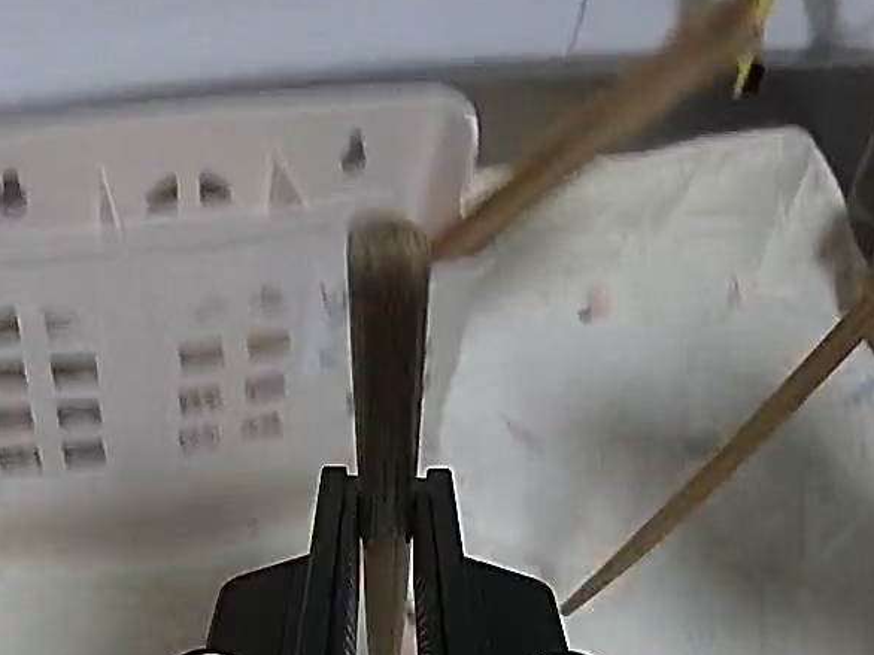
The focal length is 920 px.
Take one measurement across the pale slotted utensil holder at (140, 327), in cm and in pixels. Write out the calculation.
True size ≈ 14.3 cm
Opposite edges: (178, 105), (216, 509)
Apparent size = √((216 − 178)² + (509 − 105)²) = 406 px
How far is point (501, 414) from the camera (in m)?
0.406
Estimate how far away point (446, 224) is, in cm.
34.2
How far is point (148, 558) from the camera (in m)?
0.316
